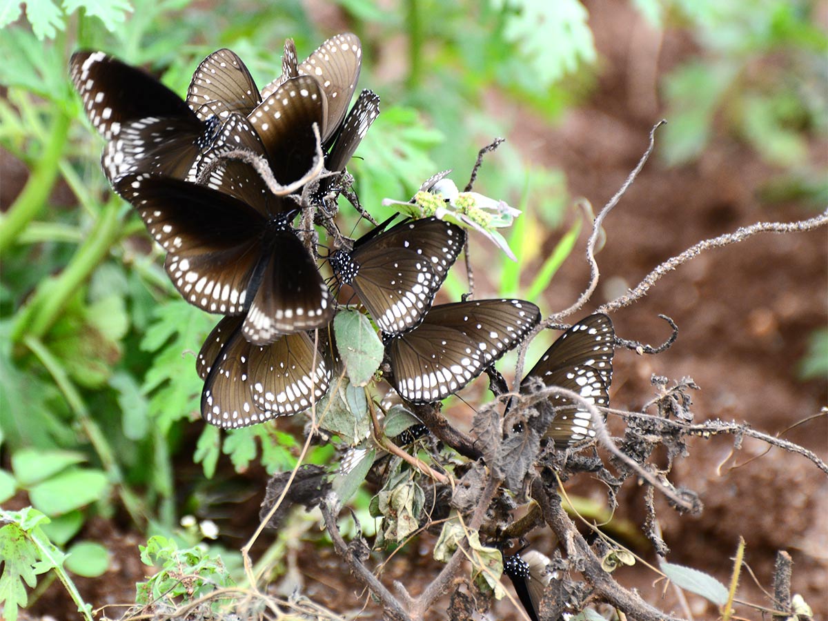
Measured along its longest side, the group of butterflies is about 17.2 cm.
